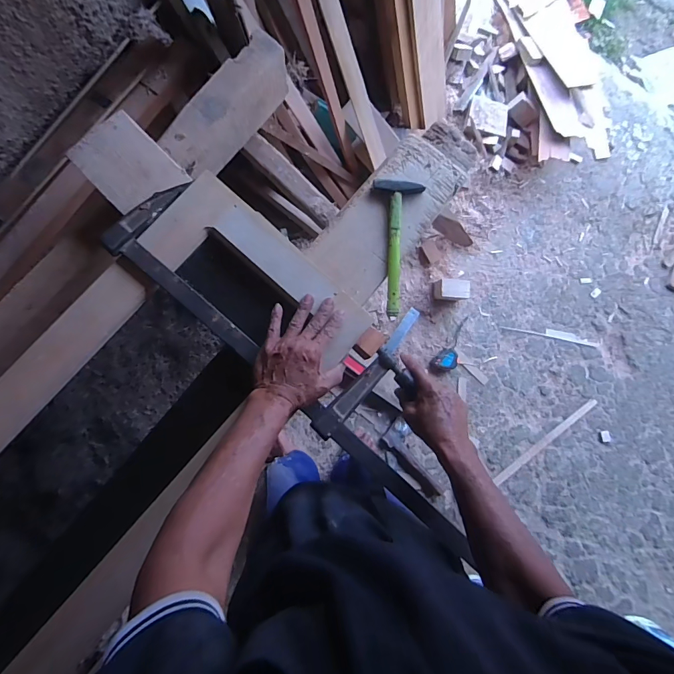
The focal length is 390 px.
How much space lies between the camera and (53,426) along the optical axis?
1051mm

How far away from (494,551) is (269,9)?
1159 millimetres

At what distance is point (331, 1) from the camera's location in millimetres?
668

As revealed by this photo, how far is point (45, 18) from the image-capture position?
656mm

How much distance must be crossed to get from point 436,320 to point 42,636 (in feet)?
3.95

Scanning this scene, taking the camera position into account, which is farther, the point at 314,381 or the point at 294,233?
the point at 294,233

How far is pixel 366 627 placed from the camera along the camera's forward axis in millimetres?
278

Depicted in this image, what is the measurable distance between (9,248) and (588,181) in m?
1.73

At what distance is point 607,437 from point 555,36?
1466mm

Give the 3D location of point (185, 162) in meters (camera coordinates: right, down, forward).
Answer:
(-0.267, -0.308, 0.677)

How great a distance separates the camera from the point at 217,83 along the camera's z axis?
2.210 feet

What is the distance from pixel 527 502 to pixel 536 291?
0.72 m

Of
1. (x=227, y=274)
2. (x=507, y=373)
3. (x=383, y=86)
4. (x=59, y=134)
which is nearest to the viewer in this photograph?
(x=227, y=274)

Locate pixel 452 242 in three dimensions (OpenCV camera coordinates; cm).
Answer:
(40.8, -33.5, 136.8)

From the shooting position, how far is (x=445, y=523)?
0.58m

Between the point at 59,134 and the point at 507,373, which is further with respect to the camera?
the point at 507,373

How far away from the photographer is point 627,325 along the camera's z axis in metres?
1.39

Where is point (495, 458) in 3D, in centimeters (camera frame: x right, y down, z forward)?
(53.8, 40.9, 134.5)

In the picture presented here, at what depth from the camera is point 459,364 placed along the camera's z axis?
137.7cm

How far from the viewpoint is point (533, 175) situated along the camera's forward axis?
139.4 cm

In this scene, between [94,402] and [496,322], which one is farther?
[496,322]

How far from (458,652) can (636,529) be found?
151.1 cm

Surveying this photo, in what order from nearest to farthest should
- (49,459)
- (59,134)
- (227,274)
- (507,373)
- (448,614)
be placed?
(448,614) → (227,274) → (59,134) → (49,459) → (507,373)
